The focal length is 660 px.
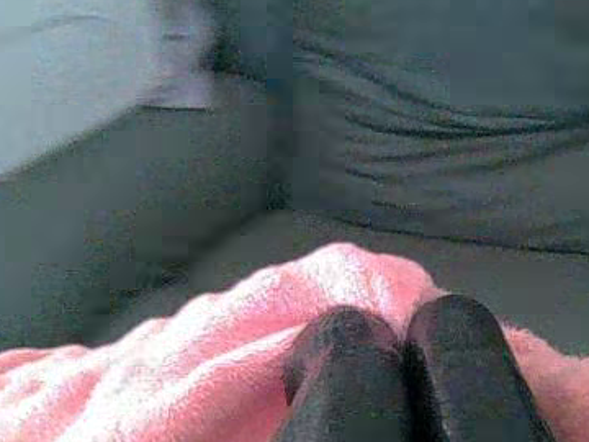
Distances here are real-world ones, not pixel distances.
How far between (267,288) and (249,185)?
0.80 meters

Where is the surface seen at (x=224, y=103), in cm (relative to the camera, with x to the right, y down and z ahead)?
(-9.4, -16.0, 94.1)

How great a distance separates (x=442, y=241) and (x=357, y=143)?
0.571ft

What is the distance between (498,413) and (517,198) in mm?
817

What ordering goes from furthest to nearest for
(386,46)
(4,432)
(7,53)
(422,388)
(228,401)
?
(386,46), (7,53), (4,432), (228,401), (422,388)

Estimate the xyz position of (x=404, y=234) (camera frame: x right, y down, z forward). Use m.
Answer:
(0.150, 0.019, 0.878)

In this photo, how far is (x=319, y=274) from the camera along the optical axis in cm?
11.6

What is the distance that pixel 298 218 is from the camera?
0.93 m

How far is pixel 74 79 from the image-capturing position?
783 millimetres

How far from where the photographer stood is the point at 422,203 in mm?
863

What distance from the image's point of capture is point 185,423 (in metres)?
0.09

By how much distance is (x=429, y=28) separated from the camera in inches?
33.09

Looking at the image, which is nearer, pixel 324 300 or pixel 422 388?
pixel 422 388

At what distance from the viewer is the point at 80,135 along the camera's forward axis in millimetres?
803

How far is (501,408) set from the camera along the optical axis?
6.4 centimetres

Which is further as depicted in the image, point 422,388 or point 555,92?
point 555,92

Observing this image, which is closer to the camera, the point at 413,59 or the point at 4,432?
the point at 4,432

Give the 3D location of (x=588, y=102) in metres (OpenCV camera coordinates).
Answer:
(0.370, -0.149, 0.815)

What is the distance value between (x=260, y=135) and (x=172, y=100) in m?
0.13

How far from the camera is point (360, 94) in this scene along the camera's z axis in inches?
34.98

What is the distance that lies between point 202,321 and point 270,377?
22 mm

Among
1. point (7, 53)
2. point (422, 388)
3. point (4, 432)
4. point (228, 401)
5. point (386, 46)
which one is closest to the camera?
point (422, 388)

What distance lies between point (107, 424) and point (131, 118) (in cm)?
80.2
